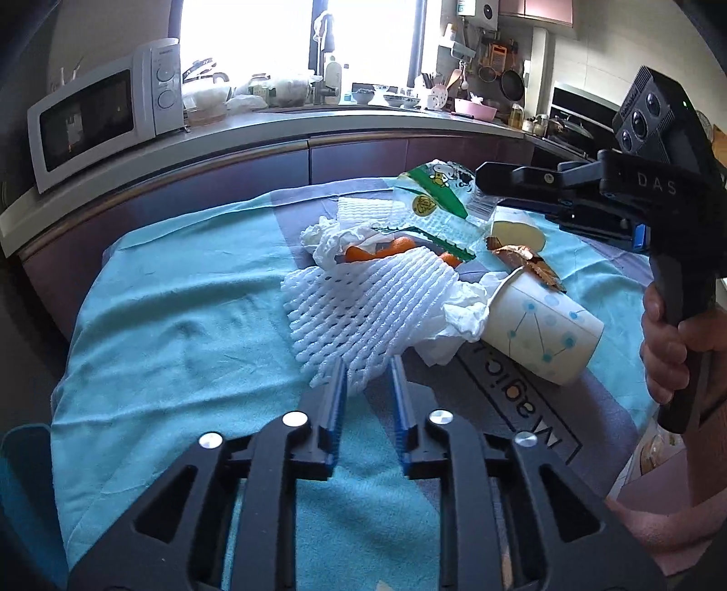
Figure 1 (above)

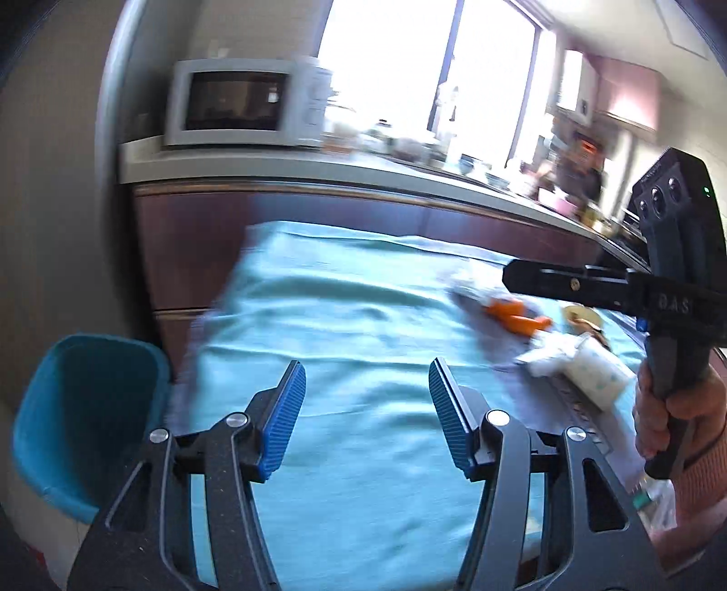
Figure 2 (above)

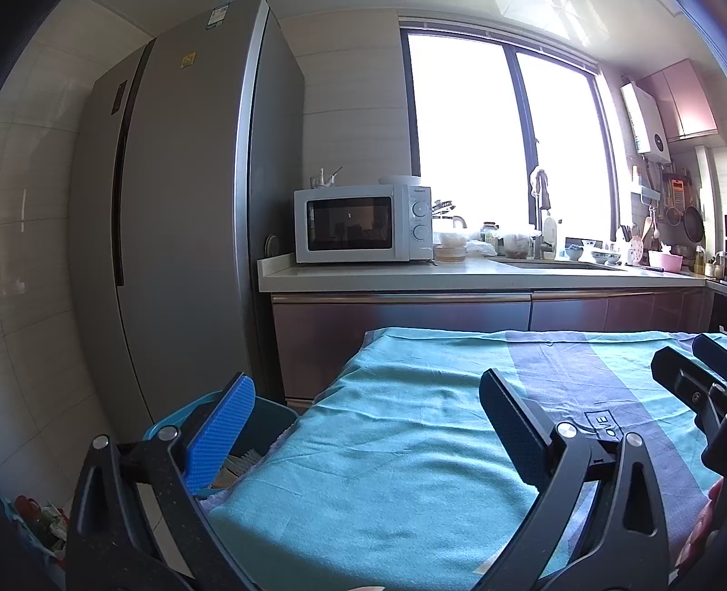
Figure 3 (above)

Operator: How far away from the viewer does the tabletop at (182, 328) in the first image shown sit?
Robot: ~0.17 metres
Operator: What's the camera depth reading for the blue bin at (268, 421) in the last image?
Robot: ~0.37 metres
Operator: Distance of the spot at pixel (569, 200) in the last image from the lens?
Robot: ~1.29 metres
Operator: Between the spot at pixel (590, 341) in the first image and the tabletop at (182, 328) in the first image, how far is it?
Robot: ~0.28 metres
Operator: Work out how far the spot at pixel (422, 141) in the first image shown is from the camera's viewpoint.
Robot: ~0.79 metres
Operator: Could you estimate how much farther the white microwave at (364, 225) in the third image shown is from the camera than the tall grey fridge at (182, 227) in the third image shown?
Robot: ~0.27 metres
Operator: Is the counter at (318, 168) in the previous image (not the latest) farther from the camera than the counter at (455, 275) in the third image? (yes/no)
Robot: no
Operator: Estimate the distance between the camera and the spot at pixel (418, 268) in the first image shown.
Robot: ~0.19 metres
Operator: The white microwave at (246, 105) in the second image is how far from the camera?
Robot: ~0.55 metres
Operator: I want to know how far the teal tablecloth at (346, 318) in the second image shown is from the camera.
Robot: ~0.25 metres
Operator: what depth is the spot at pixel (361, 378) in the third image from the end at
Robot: ~0.15 metres
